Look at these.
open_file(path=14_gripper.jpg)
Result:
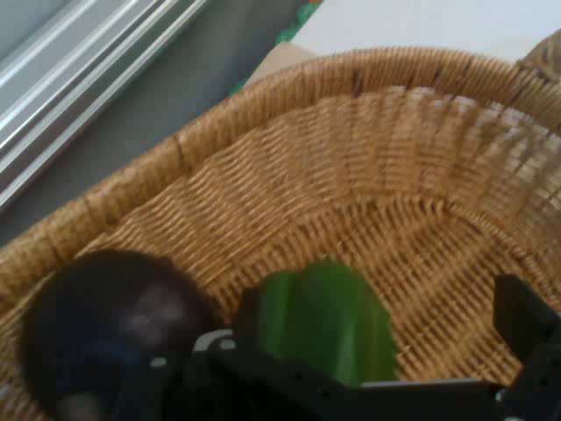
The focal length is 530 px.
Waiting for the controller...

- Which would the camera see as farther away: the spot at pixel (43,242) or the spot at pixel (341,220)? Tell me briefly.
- That's the spot at pixel (341,220).
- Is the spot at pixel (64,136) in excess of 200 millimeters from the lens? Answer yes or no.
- Yes
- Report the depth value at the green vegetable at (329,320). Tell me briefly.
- Roughly 207 millimeters.
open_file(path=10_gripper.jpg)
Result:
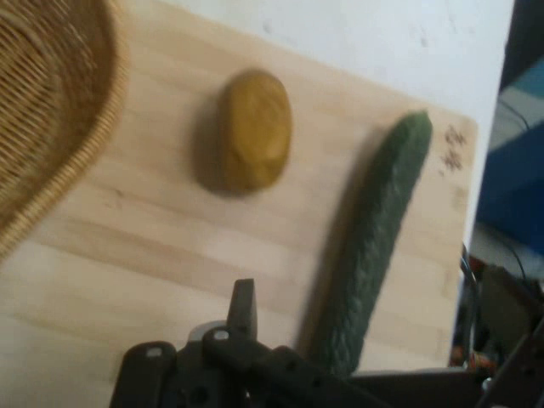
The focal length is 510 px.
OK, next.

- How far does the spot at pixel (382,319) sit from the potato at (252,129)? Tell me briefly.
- It comes to 166 millimeters.
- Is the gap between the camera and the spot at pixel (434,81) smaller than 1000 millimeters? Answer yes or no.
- Yes
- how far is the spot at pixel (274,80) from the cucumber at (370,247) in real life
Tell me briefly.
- ~133 millimeters
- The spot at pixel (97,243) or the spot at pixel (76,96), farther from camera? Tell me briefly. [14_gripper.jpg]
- The spot at pixel (76,96) is more distant.
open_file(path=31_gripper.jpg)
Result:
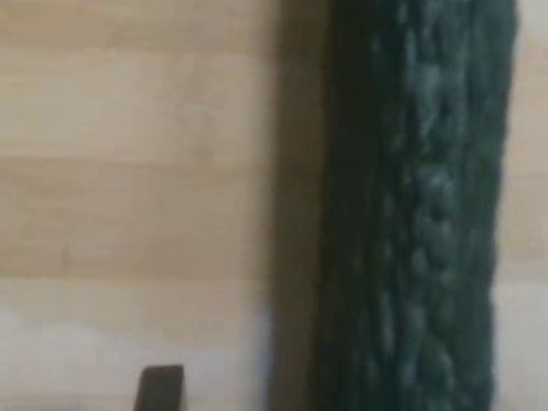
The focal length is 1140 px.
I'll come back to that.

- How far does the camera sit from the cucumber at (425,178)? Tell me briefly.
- Looks like 212 millimeters.
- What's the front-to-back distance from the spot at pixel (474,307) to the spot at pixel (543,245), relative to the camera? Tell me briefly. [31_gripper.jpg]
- 39 millimeters more distance.
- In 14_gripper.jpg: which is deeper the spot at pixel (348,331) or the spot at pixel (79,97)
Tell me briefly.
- It's the spot at pixel (79,97).
